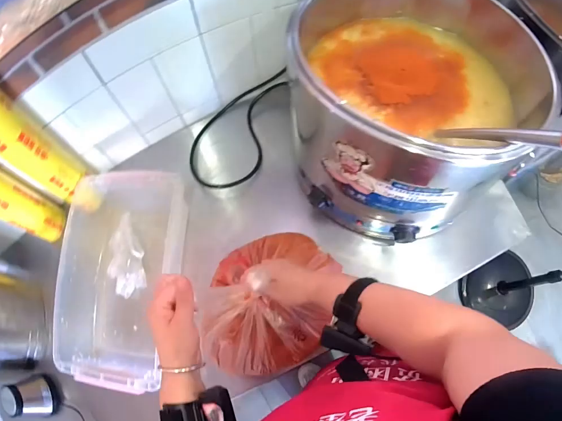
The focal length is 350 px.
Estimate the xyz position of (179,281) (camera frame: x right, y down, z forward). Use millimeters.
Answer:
(-124, 80, 402)

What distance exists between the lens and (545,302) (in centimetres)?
128.9

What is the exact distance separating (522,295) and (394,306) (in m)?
1.359

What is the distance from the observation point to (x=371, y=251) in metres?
1.059

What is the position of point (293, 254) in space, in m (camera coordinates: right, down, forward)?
(0.021, 0.077, 0.610)

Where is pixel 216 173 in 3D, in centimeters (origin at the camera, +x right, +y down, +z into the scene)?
(-14.5, -8.3, 77.4)

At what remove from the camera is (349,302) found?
410 mm

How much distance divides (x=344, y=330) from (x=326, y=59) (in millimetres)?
454

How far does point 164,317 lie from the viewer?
1.252ft

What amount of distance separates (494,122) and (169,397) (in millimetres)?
665

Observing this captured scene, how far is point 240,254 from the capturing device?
63.4 centimetres

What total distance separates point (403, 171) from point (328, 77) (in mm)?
207

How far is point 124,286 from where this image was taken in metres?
0.692

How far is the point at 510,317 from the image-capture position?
1316mm

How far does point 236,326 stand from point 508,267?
129.7cm

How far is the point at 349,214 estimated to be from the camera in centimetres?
64.7

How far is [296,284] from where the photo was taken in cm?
45.7
